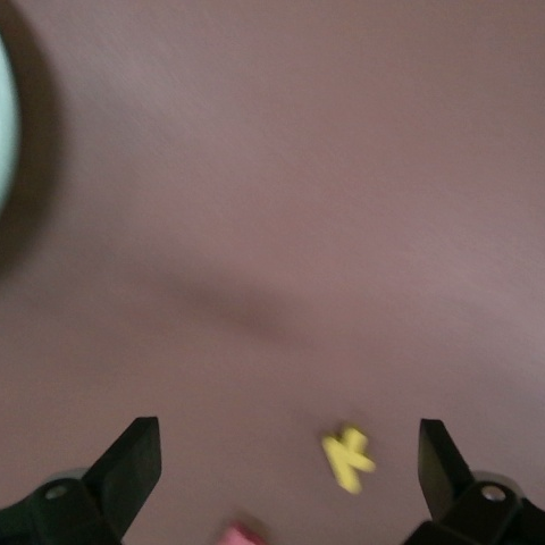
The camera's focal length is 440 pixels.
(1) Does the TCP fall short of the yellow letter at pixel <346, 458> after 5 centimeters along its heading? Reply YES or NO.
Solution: YES
